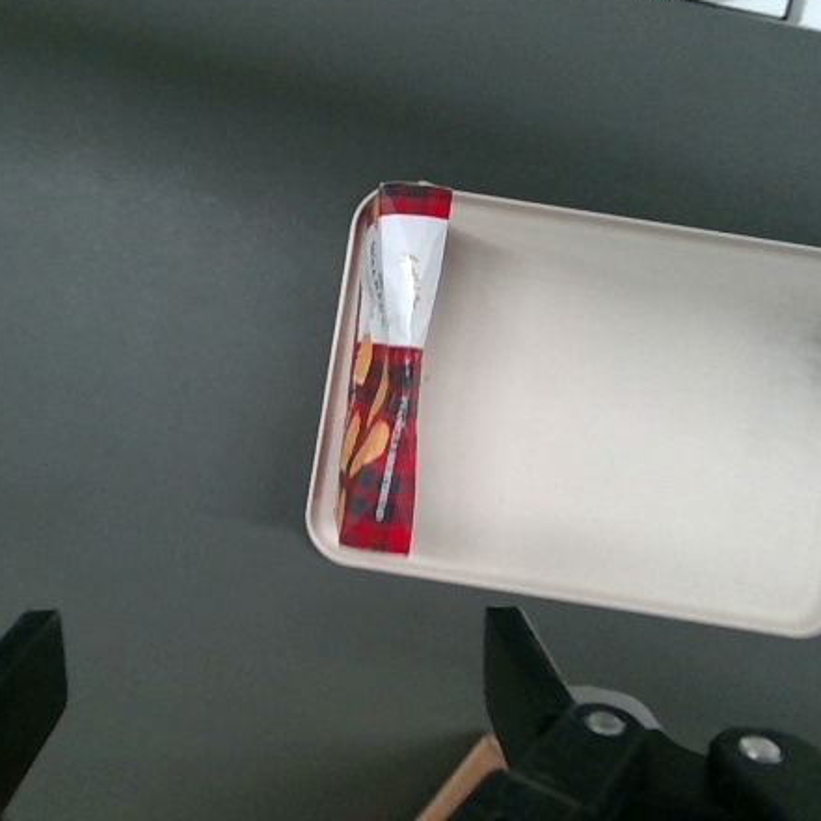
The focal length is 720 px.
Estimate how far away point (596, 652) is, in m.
0.51
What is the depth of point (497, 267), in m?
0.50
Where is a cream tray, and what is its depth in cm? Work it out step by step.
Location: (633, 430)
Edge pixels: (573, 601), (636, 219)
Apparent span = sqrt((636 - 573)**2 + (601 - 219)**2) = 387 px
True span ~ 27.0 cm
Distance from the camera = focal length * true span / apparent span = 720 * 27.0 / 387 = 50.2 cm
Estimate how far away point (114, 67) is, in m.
0.51
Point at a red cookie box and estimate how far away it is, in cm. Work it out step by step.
Location: (390, 393)
Edge pixels: (367, 551), (410, 185)
Apparent span = sqrt((410 - 367)**2 + (551 - 185)**2) = 369 px
True span ~ 20.8 cm
Distance from the camera = focal length * true span / apparent span = 720 * 20.8 / 369 = 40.6 cm
